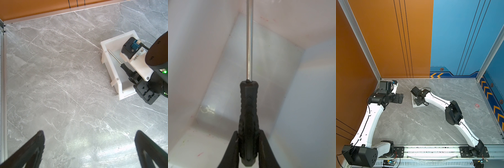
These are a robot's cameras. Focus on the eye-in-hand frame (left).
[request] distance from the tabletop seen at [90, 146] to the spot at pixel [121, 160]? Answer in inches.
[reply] Around 4.2 in, point to point.
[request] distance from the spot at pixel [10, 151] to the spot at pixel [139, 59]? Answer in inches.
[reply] Around 18.3 in, point to point.
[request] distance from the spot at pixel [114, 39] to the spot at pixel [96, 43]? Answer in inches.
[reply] Around 4.1 in, point to point.
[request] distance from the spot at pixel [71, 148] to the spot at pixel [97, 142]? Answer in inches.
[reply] Around 3.4 in, point to point.
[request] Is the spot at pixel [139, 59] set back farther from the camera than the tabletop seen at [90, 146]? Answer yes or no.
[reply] no
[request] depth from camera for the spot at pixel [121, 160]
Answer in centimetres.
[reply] The spot at pixel [121, 160] sits about 29.5 cm away.
